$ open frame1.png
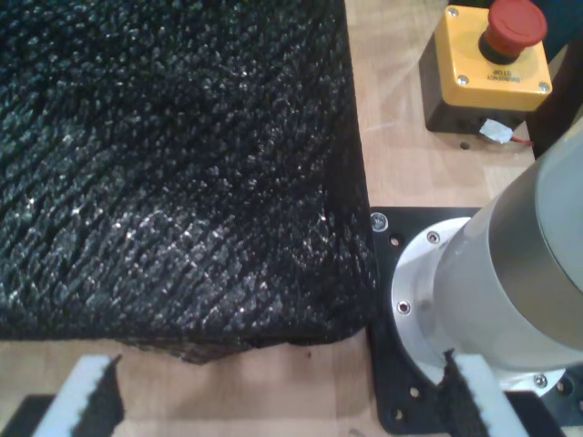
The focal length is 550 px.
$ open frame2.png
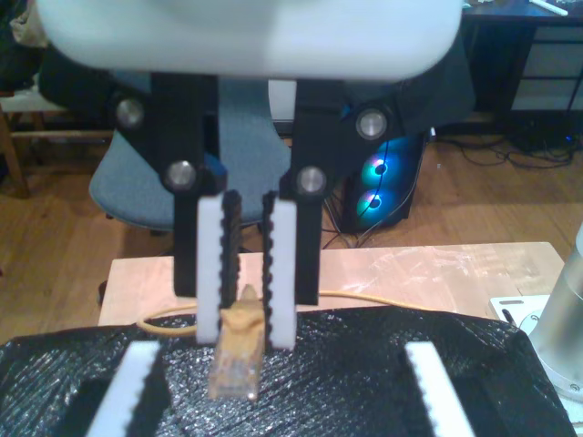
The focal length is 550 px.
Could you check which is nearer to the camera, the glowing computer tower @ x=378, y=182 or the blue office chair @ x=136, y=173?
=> The blue office chair.
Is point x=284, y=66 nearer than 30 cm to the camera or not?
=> Yep.
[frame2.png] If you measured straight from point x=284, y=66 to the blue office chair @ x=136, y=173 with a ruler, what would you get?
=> 130 cm.
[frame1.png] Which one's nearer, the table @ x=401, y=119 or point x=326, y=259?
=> Point x=326, y=259.
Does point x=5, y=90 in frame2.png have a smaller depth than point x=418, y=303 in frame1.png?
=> Nope.
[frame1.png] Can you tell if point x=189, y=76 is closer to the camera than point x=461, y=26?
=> Yep.
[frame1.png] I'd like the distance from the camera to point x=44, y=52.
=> 30 cm.
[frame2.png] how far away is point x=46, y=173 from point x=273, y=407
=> 201 cm.
